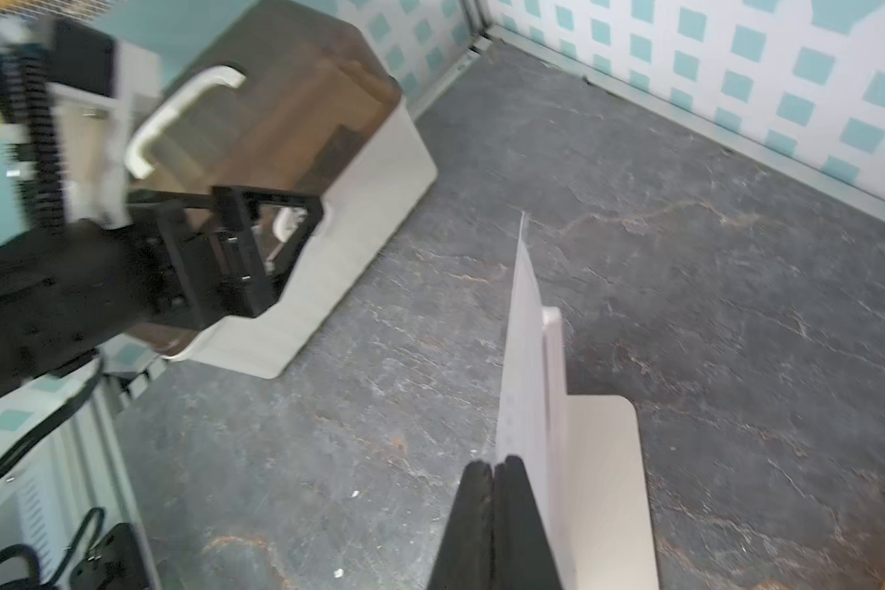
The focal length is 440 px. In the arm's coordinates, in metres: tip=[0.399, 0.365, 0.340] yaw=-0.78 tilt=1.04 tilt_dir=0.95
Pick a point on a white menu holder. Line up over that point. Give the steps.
White menu holder: pixel (609, 522)
Going straight down, the gripper lands at: (591, 530)
Offset right in the picture ~ 0.015 m
Offset up in the picture ~ 0.006 m
Picture right, in the arm's axes = (cos(yaw), sin(yaw)) = (cos(-0.78), sin(-0.78)) = (0.711, -0.703)
Picture up, in the arm's axes = (-sin(yaw), cos(yaw)) = (0.703, 0.711)
Move = offset right * picture right + offset up * picture up = 0.015 * (0.711, -0.703) + 0.006 * (0.703, 0.711) = (0.015, -0.006) m
Goal = tip + move = (0.399, 0.365) + (0.015, -0.006) = (0.414, 0.359) m
Length of the move = sqrt(0.015**2 + (-0.006)**2) = 0.016 m
Lined up before moving (within 0.02 m)? 0.016 < 0.02, so yes
